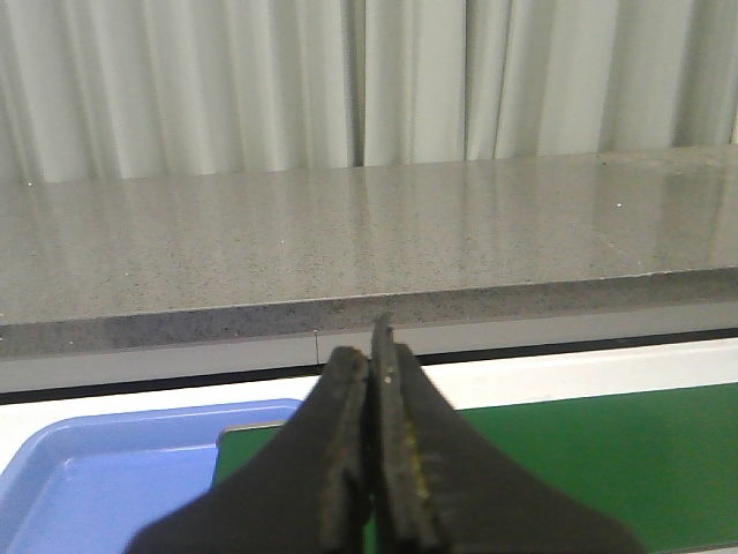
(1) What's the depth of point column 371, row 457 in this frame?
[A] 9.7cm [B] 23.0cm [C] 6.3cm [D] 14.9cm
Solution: A
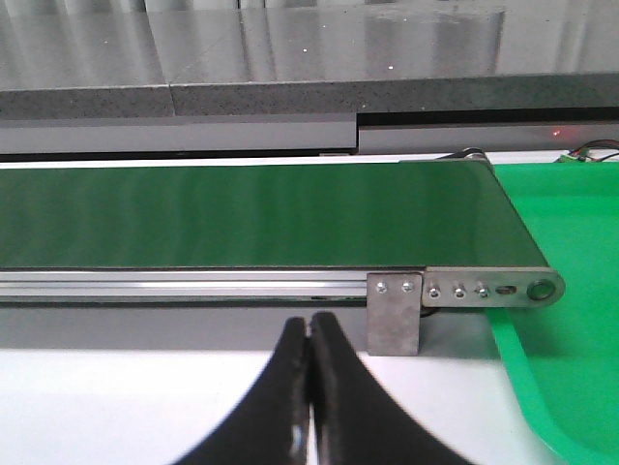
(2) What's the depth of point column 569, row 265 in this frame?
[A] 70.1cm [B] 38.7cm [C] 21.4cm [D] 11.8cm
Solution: B
